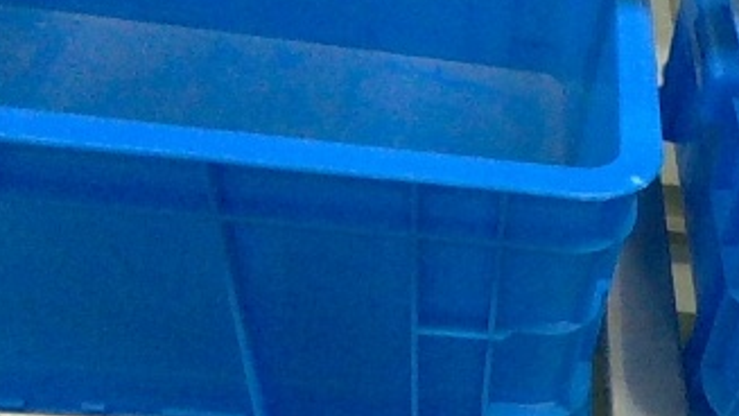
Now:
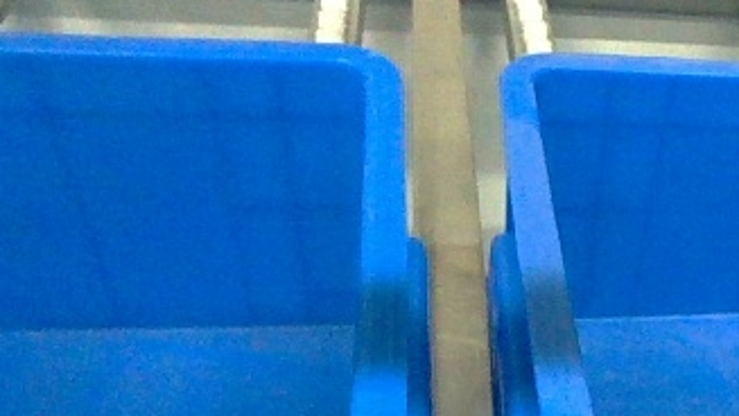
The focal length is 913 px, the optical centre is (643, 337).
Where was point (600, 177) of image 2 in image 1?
out of view
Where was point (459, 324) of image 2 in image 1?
hidden
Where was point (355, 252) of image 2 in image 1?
[559, 4]
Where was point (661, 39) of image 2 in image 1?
out of view
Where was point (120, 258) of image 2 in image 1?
out of view
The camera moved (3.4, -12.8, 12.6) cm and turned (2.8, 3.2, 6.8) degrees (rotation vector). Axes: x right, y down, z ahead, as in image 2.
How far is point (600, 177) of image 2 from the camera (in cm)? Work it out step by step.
Same point in image 1: out of view, so can't triangulate
Depth by eye ≈ 45.1 cm
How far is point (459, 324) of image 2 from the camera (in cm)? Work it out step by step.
Same point in image 1: hidden, so can't triangulate
Depth by eye ≈ 47.7 cm
